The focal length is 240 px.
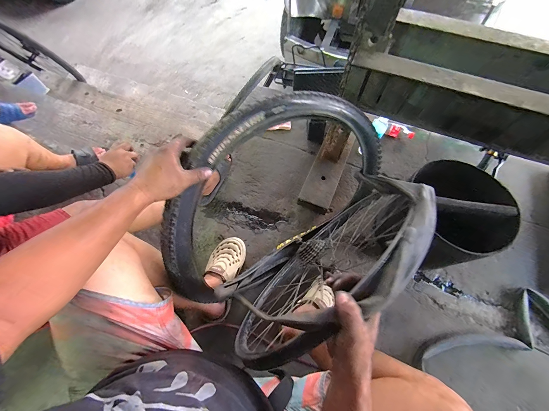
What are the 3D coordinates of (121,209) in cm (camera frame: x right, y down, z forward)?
(-24.7, 0.7, 38.4)

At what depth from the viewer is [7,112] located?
1.225m

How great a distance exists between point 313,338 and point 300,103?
1.391 ft

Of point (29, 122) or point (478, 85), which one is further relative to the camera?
point (29, 122)

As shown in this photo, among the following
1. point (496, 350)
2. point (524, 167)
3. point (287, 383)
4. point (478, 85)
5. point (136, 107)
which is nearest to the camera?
point (287, 383)

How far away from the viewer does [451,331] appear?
77.1 cm

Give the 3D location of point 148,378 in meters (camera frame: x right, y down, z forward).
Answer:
(-0.163, 0.224, 0.307)

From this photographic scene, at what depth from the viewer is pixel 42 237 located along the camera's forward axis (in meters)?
0.323

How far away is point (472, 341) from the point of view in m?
0.773

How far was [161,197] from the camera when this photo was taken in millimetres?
416

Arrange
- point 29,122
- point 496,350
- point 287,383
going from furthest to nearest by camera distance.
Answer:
point 29,122 → point 496,350 → point 287,383

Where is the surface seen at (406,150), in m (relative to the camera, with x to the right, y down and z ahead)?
(0.607, -0.254, 1.092)

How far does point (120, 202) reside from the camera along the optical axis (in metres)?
0.381

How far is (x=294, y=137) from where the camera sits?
45.45 inches

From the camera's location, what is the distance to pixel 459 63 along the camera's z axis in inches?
25.61

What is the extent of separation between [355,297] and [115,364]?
0.430m

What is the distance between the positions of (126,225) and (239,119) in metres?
0.277

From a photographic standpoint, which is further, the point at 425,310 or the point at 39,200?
the point at 425,310

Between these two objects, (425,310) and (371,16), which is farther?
(425,310)

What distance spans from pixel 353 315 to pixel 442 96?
59.0 centimetres

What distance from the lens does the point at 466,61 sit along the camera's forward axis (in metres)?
0.639

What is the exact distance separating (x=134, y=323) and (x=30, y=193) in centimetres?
37.6

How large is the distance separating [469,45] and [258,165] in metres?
0.762
